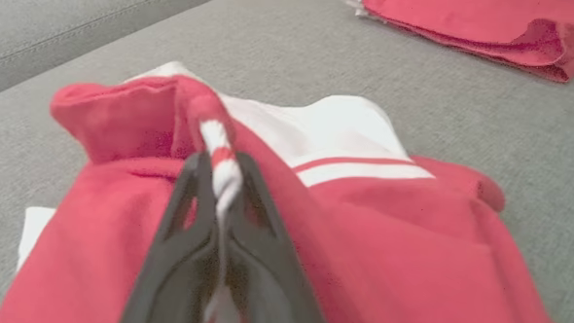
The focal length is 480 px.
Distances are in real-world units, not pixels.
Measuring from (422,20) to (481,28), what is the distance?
0.121 ft

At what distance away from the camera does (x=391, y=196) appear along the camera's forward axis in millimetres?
153

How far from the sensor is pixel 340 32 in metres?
0.346

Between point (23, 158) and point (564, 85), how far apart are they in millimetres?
311

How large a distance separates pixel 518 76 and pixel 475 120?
62 millimetres

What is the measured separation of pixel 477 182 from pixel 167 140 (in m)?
0.126

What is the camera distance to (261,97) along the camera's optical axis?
27.4cm

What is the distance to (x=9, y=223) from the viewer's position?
0.198m

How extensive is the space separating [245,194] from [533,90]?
0.252 m

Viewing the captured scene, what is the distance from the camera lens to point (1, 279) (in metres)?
0.176

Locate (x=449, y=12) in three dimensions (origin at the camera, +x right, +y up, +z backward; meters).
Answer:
(0.108, 0.100, -0.328)

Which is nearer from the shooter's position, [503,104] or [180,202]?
[180,202]

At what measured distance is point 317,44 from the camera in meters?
0.330

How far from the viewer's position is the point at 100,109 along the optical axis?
0.374 feet

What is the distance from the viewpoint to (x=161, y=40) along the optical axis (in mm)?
356

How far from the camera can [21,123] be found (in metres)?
0.264

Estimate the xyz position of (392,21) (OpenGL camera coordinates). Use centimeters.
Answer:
(7.4, 10.0, -34.4)

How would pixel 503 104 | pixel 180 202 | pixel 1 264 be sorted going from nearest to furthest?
pixel 180 202 < pixel 1 264 < pixel 503 104

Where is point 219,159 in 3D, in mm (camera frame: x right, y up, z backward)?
(-14, 1, -98)

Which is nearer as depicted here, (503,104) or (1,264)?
(1,264)

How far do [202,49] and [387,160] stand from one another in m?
0.202

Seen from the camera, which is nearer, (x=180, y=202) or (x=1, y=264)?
(x=180, y=202)

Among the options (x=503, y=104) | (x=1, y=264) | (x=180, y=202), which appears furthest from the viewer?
(x=503, y=104)
